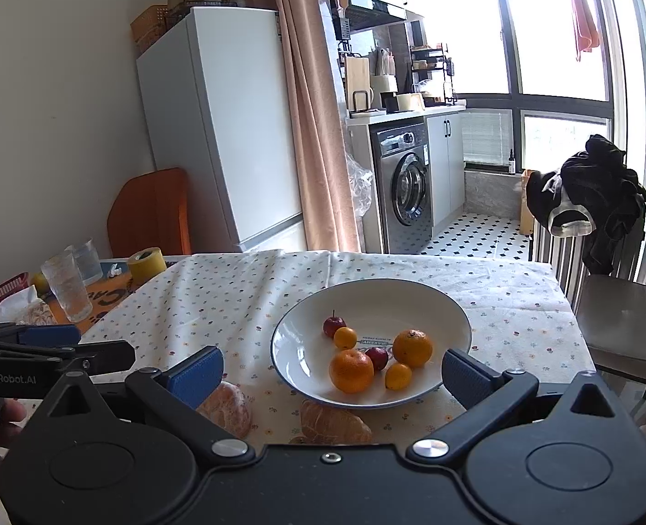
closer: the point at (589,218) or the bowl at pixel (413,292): The bowl at pixel (413,292)
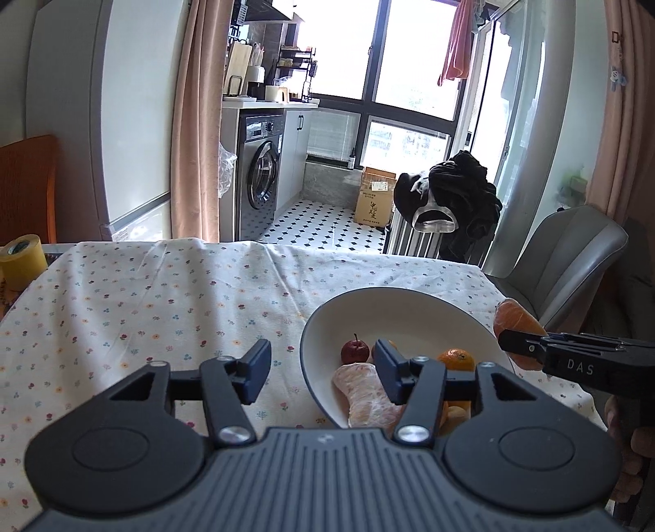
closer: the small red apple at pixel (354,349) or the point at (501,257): The small red apple at pixel (354,349)
